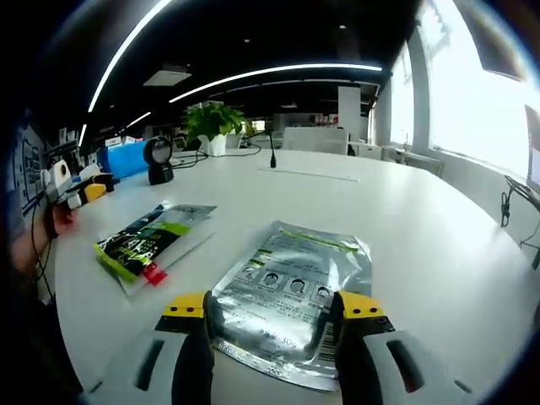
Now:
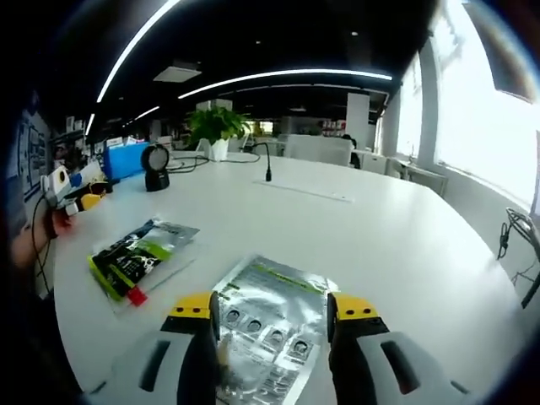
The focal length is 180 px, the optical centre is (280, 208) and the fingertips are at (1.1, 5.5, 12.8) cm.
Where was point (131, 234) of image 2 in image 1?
[141, 218]
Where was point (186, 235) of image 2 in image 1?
[202, 213]
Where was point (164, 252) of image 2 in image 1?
[182, 228]
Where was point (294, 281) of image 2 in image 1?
[326, 241]
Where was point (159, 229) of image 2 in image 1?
[171, 211]
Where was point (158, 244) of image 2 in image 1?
[174, 222]
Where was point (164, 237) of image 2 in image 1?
[179, 216]
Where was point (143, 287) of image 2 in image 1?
[161, 263]
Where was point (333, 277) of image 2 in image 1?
[360, 237]
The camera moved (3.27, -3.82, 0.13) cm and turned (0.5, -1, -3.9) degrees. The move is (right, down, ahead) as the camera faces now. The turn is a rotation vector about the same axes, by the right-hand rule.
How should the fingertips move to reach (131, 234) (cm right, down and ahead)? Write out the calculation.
In image 1: (141, 218)
Lens distortion: too large to triangulate
Depth by eye ≈ 20.7 cm
Right of the camera ≈ -23.5 cm
Down from the camera ≈ 4.1 cm
From the fingertips = (right, down, depth) - fingertips = (-23.5, 4.1, 20.7) - (1.1, 5.5, 12.8) = (-24.6, -1.4, 7.9) cm
Would the fingertips close on that exact spot? no
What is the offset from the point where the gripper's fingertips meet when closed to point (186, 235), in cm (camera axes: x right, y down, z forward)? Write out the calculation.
In image 1: (202, 213)
Lens distortion: too large to triangulate
Depth by eye ≈ 22.7 cm
Right of the camera ≈ -13.4 cm
Down from the camera ≈ 3.9 cm
From the fingertips = (right, down, depth) - fingertips = (-13.4, 3.9, 22.7) - (1.1, 5.5, 12.8) = (-14.5, -1.6, 9.9) cm
Would the fingertips close on that exact spot? no
